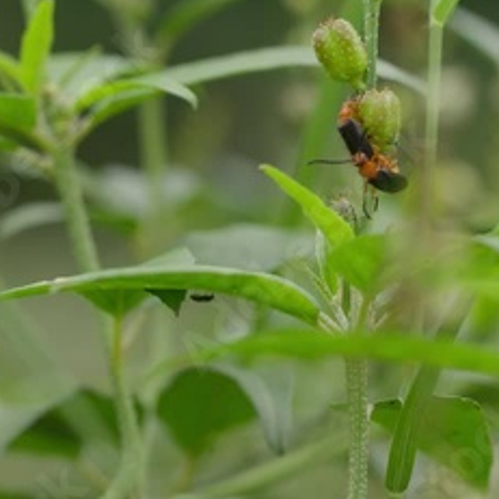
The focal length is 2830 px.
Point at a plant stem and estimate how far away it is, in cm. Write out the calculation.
Pixel: (113, 325)
Opposite edges: (61, 139), (135, 489)
Apparent size = √((135 - 61)² + (489 - 139)²) = 358 px
Actual size ≈ 3.7 cm
Depth = focal length · actual size / apparent size = 2830 · 3.7 / 358 = 29.2 cm
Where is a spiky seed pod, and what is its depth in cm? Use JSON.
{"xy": [340, 50], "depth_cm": 24.5}
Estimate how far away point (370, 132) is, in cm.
24.6
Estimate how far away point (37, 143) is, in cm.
29.7
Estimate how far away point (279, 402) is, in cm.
28.9
